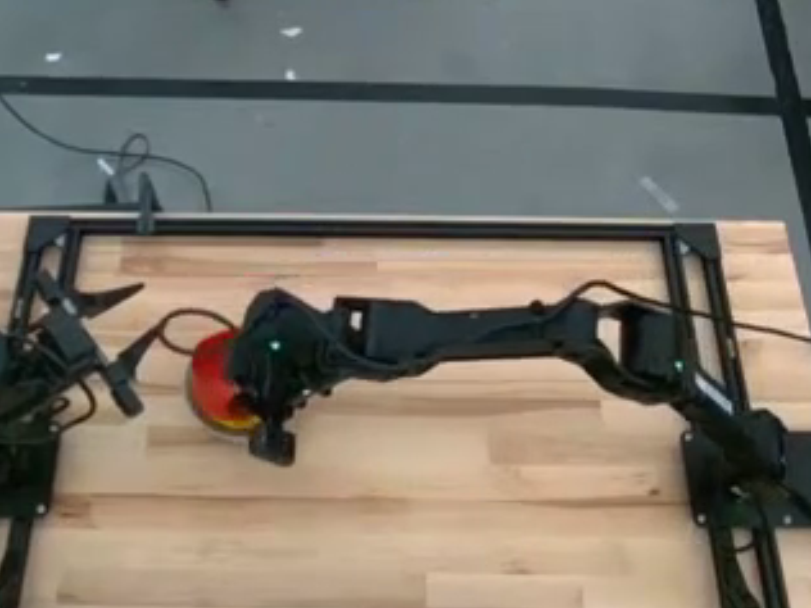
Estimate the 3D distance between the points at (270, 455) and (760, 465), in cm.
53.2
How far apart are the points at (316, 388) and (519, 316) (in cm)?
24.0
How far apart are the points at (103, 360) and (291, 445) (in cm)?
22.2
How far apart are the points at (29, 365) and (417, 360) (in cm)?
39.9
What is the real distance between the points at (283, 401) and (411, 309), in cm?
19.7
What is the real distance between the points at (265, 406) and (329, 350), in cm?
13.3
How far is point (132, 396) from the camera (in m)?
0.859
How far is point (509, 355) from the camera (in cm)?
77.0
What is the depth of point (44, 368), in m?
0.845
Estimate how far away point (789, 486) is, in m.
0.936
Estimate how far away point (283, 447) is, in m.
0.880
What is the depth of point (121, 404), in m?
0.859
